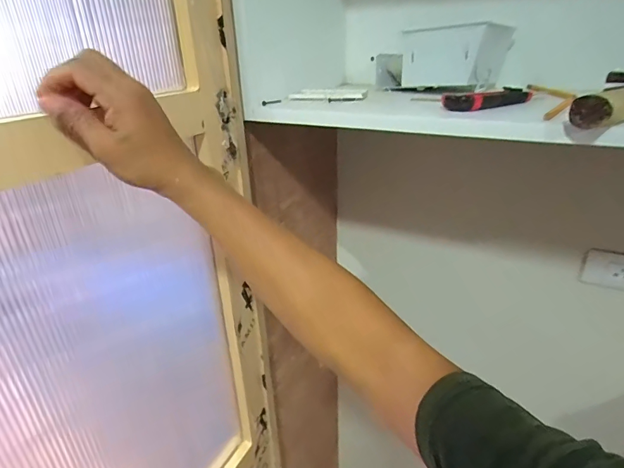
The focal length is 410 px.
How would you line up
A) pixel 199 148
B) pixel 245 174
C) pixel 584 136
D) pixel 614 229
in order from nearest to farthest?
pixel 584 136, pixel 199 148, pixel 245 174, pixel 614 229

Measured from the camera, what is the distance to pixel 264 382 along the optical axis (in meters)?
0.78

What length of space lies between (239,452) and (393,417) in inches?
21.29

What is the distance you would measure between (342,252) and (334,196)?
175 mm

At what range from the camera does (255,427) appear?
0.78 m

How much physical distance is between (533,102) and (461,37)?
0.573ft

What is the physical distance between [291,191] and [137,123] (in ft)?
1.52

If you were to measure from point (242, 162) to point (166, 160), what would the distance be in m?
0.26

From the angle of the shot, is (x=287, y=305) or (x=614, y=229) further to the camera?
(x=614, y=229)

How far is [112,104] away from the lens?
33.0 cm

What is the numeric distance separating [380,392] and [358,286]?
0.09 m

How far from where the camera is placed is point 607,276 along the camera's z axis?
0.76 metres

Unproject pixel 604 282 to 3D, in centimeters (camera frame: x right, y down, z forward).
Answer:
(55.7, 9.2, 77.5)

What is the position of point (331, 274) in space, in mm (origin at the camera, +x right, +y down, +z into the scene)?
(17, 36, 360)

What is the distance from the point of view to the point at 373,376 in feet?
1.14

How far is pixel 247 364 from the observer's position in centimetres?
71.9

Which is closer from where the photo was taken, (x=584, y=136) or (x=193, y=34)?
(x=584, y=136)

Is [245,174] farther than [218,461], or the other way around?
[218,461]

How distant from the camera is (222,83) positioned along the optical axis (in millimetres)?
540

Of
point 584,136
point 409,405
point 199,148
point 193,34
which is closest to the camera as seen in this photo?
point 409,405

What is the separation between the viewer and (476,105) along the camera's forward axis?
19.55 inches

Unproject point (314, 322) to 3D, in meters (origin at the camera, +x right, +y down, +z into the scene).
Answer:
(0.002, 0.077, 0.357)

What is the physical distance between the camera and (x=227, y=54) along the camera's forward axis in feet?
1.76
